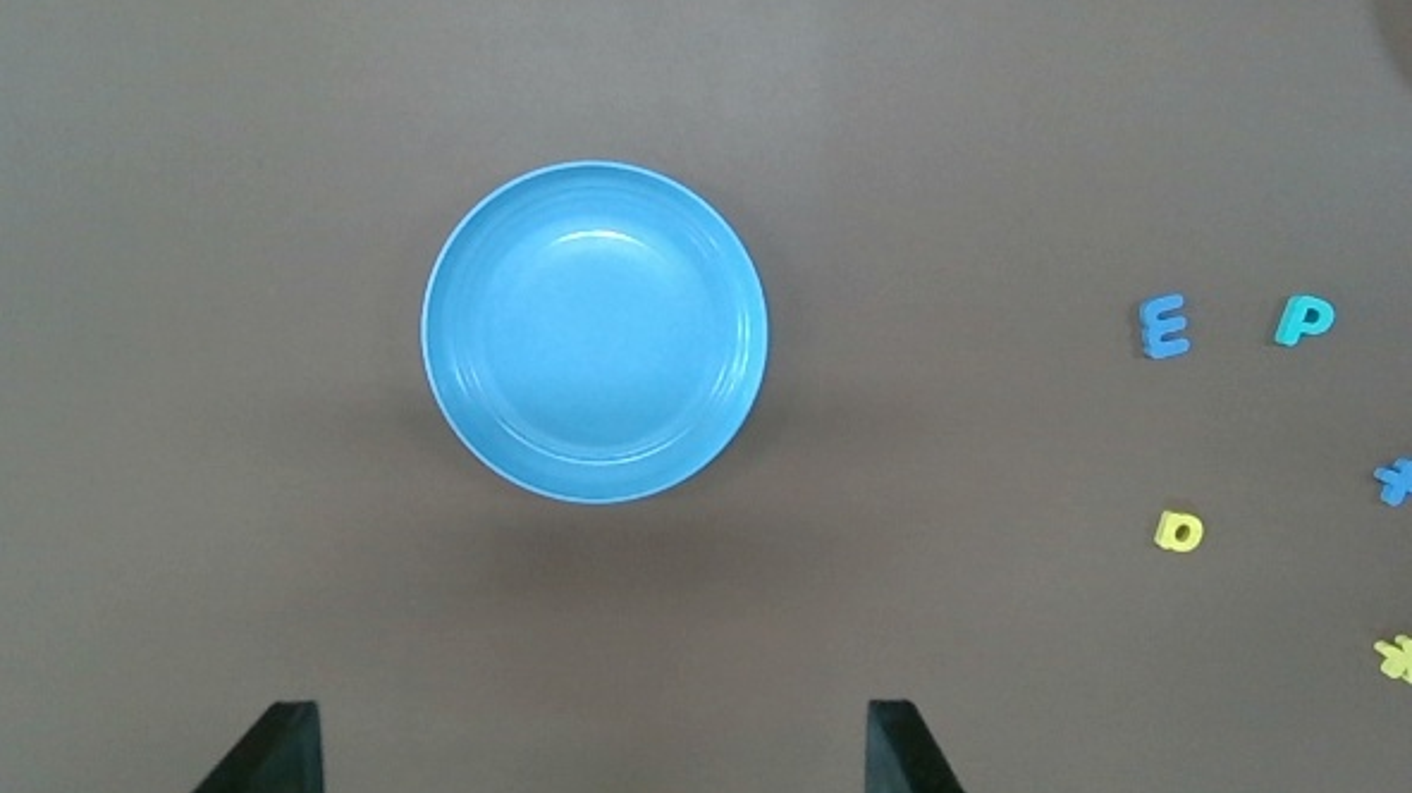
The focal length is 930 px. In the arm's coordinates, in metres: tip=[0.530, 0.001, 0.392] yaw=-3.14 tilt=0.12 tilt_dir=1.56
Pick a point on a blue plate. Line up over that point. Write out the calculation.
Blue plate: pixel (596, 326)
Going straight down, the gripper lands at: (637, 339)
Gap right in the image ≈ -0.024 m
Gap up in the image ≈ 0.009 m
Image right, in the arm's axes = (cos(yaw), sin(yaw)) = (cos(-3.14), sin(-3.14)) = (-1.000, -0.002)
Image up, in the arm's axes = (-sin(yaw), cos(yaw)) = (0.002, -1.000)
Move = gap right × image right + gap up × image up = -0.024 × (-1.000, -0.002) + 0.009 × (0.002, -1.000) = (0.024, -0.009) m
Goal = tip + move = (0.530, 0.001) + (0.024, -0.009) = (0.554, -0.008) m
Length of the move = √(0.024² + (-0.009)²) = 0.026 m
Lined up to begin with (within 0.02 m)? 0.026 ≥ 0.02, so no
